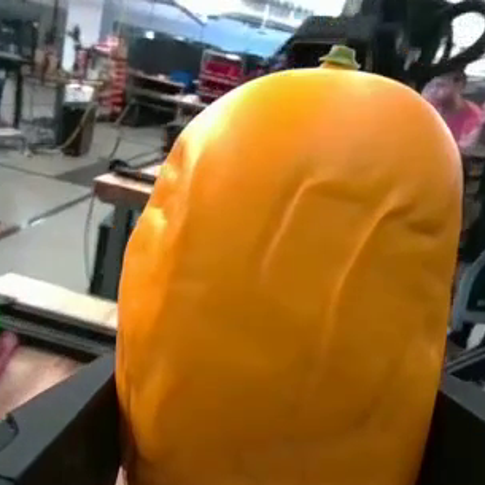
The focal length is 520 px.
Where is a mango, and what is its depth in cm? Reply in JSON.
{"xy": [290, 302], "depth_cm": 7.5}
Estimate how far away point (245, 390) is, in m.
0.076
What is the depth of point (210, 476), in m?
0.080
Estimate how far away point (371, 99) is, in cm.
7.7
